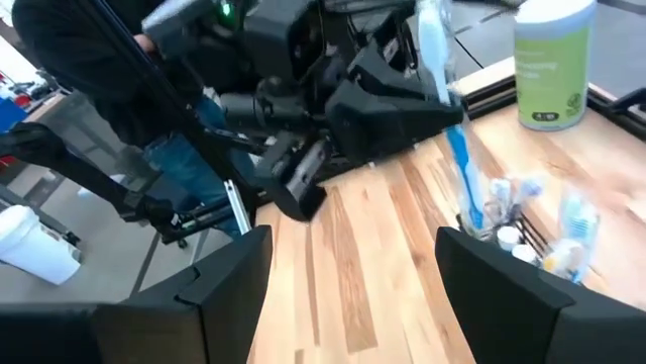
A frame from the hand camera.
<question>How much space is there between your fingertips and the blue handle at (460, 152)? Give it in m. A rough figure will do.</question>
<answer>0.15 m</answer>
